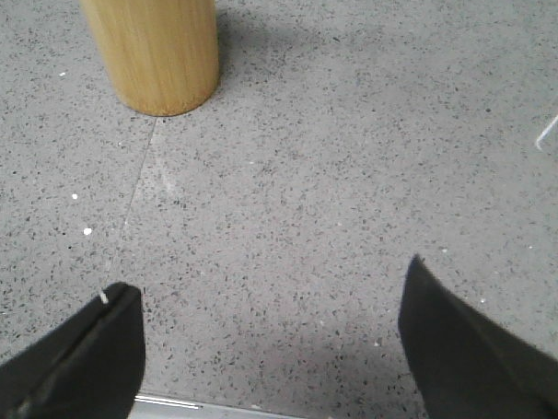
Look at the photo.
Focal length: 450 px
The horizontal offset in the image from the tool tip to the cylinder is 65 mm left.
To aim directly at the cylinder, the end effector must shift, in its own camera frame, up.
